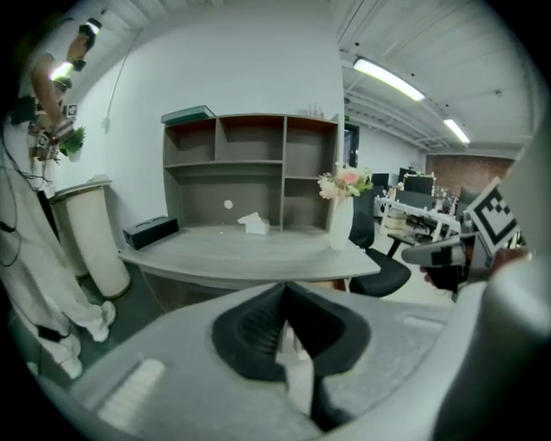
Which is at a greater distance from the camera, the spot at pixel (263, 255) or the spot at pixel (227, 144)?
The spot at pixel (227, 144).

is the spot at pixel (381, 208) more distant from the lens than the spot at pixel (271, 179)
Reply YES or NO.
YES.

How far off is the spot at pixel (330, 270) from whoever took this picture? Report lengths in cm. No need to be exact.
36 cm.

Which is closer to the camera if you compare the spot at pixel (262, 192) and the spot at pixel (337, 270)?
The spot at pixel (337, 270).

